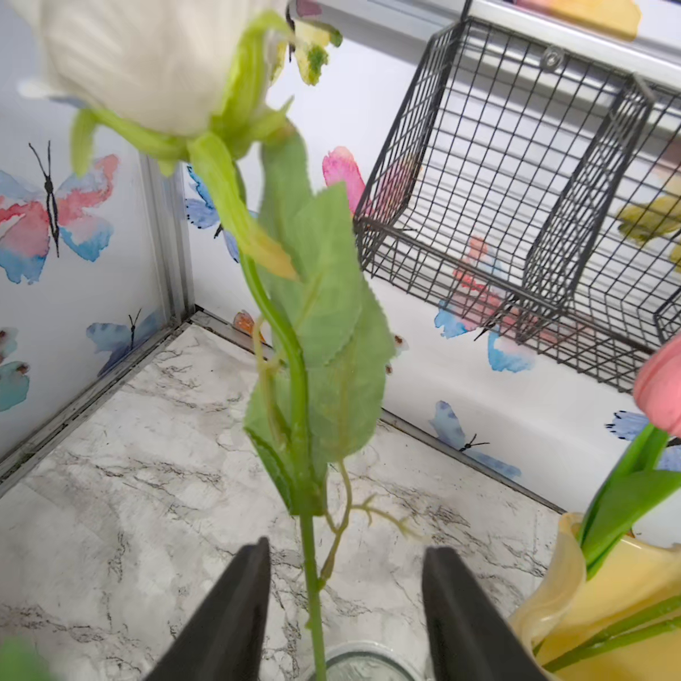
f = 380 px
**Question:** How far must I push the gripper forward so the fingertips line up with the broad green leaf at 640,490?
**Answer:** ~2.5 inches

**Question:** Is the broad green leaf at 640,490 leftward or rightward of the gripper?
**Answer:** right

